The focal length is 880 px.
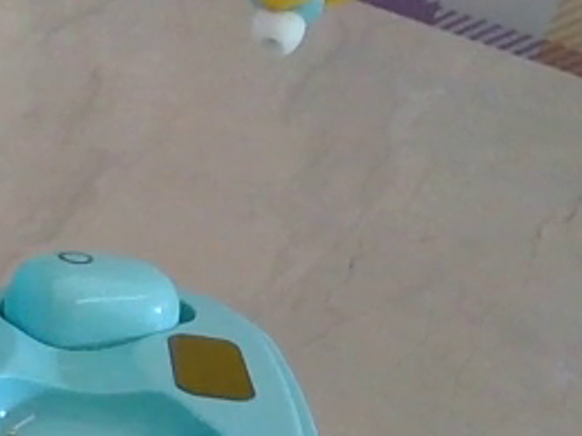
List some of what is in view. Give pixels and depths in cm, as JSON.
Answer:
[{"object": "table", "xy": [529, 323], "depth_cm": 43.5}]

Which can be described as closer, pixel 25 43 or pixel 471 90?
pixel 25 43

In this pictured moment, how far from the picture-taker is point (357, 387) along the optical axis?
0.377 meters

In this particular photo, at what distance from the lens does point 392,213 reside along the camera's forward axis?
1.593 feet

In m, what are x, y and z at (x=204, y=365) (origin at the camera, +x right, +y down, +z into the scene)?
(-0.009, 0.016, 0.094)

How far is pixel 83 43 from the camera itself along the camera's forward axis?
1.894 ft

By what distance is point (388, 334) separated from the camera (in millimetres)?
408

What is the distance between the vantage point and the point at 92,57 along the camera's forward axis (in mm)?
565

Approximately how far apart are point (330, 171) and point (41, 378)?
1.397ft

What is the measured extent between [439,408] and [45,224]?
0.647 ft

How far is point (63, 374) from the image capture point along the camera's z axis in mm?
89

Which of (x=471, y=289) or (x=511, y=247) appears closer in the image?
(x=471, y=289)

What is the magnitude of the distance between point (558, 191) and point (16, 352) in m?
0.479

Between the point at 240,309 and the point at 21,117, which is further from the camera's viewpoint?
the point at 21,117

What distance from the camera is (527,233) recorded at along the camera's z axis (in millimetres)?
494

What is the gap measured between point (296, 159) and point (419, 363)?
0.511 feet

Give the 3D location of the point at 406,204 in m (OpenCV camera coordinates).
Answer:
(0.059, -0.008, 0.494)

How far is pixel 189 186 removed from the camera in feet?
1.538
